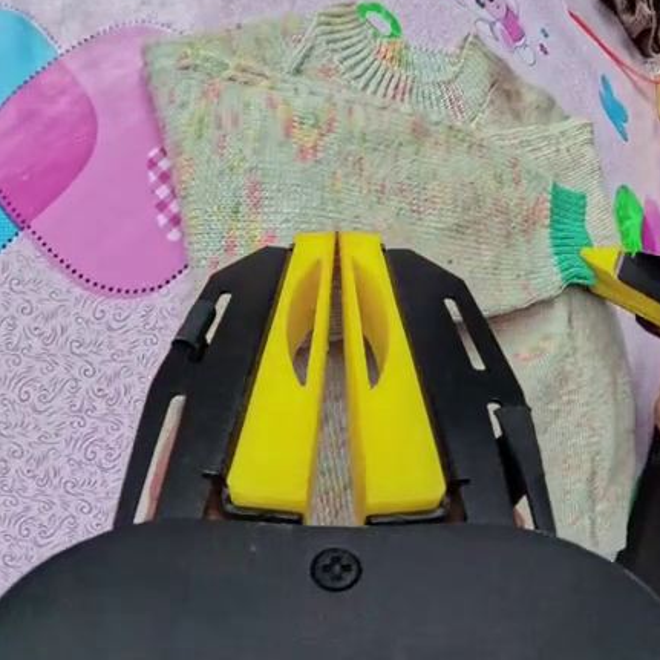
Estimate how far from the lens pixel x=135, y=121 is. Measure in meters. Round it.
0.19 m
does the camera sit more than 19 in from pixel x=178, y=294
No
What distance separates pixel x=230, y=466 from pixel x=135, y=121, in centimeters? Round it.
19 cm
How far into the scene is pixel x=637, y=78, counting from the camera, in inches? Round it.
20 in
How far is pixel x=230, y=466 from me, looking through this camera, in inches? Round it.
3 in
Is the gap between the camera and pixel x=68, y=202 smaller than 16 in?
Yes
